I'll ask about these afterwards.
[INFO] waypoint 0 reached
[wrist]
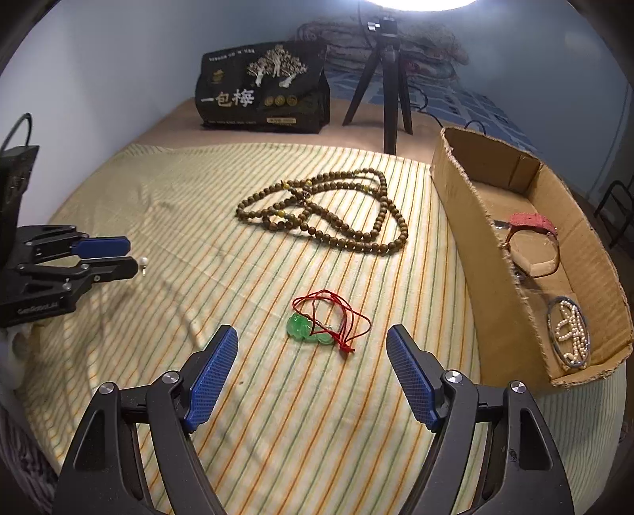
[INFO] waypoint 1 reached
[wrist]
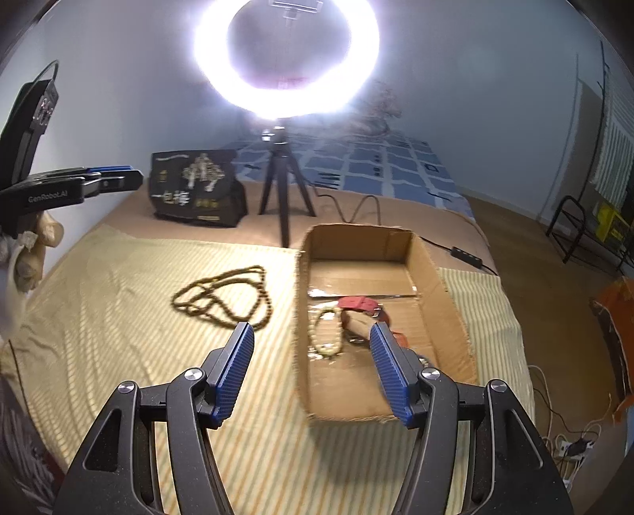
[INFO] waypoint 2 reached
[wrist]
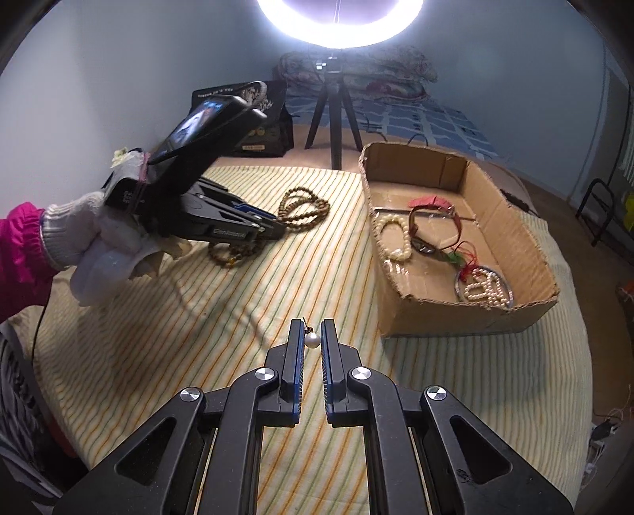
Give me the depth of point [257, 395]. Around 6.5 cm.
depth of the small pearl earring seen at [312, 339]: Around 11.8 cm.
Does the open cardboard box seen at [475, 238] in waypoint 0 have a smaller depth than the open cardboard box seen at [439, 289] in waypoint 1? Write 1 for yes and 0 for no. 1
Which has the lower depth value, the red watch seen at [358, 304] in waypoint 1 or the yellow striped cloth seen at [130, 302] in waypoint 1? The red watch.
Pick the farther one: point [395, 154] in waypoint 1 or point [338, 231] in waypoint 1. Point [395, 154] in waypoint 1.
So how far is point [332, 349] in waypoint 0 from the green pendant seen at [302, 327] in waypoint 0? Around 2.4 cm.
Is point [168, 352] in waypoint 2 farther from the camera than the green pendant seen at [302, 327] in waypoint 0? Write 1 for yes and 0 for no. 1
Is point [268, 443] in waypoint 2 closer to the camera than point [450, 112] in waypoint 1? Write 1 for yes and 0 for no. 1
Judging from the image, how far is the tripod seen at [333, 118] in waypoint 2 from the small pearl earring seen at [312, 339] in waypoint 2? Around 35.9 cm.
